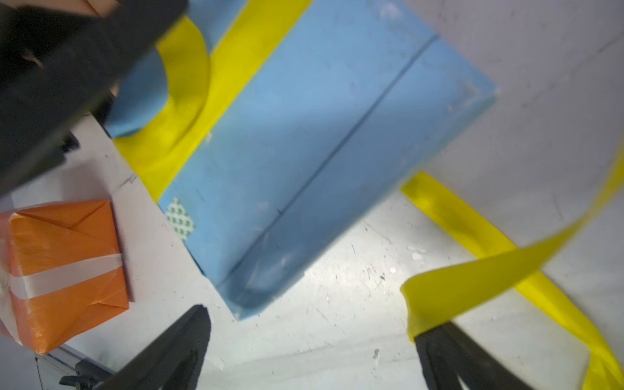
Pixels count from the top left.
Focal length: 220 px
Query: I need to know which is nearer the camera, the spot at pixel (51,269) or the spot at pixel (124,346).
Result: Measured from the camera, the closer of the spot at pixel (51,269) and the spot at pixel (124,346) is the spot at pixel (51,269).
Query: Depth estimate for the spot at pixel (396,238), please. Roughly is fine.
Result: The depth at the spot at pixel (396,238) is 149 millimetres.
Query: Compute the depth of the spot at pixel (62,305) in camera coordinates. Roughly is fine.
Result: The spot at pixel (62,305) lies at roughly 224 millimetres from the camera.
